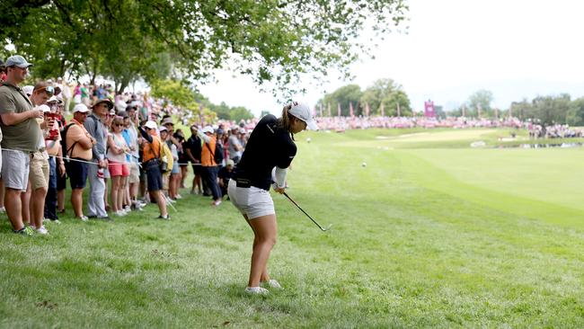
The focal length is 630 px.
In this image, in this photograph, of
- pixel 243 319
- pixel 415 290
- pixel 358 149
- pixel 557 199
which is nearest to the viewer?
pixel 243 319

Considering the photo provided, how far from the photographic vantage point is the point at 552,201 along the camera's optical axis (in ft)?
70.0

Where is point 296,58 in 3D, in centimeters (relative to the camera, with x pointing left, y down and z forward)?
(-15, -316, 1873)

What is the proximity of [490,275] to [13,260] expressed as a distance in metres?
6.56

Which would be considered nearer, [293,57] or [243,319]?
[243,319]

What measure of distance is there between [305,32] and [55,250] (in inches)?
536

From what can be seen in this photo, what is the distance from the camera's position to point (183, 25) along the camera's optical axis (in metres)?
17.9

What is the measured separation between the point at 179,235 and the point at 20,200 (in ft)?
10.8

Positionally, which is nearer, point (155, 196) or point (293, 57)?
point (155, 196)

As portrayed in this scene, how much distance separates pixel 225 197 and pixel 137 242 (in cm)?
1022

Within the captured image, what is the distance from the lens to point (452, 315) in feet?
22.6

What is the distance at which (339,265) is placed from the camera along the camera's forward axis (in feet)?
31.5

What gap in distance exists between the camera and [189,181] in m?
25.2

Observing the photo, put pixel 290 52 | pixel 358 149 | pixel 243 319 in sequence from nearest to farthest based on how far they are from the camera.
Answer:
1. pixel 243 319
2. pixel 290 52
3. pixel 358 149

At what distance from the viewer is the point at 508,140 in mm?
79312

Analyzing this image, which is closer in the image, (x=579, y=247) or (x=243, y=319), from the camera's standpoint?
(x=243, y=319)

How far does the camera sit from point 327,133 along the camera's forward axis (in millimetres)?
79500

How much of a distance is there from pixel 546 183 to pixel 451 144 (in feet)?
150

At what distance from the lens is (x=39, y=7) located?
16625 millimetres

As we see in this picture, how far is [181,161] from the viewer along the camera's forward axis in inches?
768

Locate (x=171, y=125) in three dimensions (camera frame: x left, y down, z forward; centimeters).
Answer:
(312, -101, 1612)

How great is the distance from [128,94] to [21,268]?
35.7 meters

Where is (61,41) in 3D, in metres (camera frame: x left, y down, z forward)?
(7.40, -3.94, 20.08)
